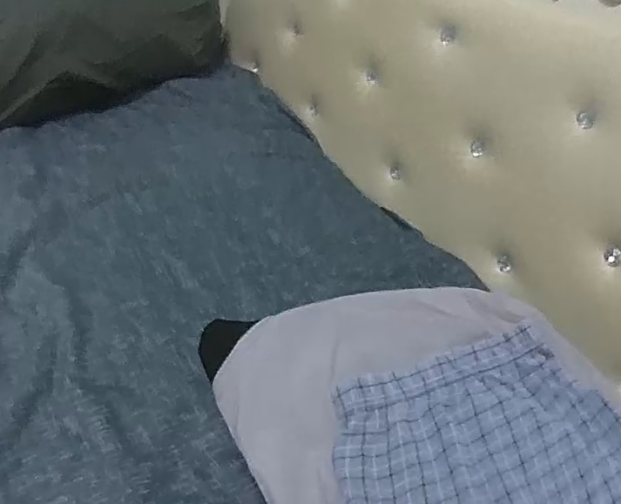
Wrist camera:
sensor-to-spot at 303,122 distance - 83.2 cm
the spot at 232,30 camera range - 95.6 cm
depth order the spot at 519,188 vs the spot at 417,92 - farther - The spot at 417,92
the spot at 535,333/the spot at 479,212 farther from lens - The spot at 479,212
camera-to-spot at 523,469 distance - 29.0 cm
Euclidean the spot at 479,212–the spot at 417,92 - 16.9 cm
